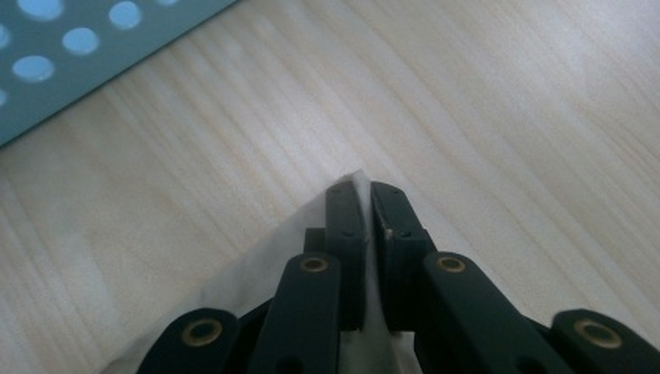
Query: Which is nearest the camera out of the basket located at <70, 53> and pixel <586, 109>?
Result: basket located at <70, 53>
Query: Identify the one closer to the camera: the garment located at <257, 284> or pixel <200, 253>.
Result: garment located at <257, 284>
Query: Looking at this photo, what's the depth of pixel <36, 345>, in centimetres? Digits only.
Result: 10.3
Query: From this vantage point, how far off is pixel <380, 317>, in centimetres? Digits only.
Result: 8.1
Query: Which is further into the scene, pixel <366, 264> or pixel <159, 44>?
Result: pixel <159, 44>
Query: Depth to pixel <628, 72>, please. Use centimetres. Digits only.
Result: 13.8
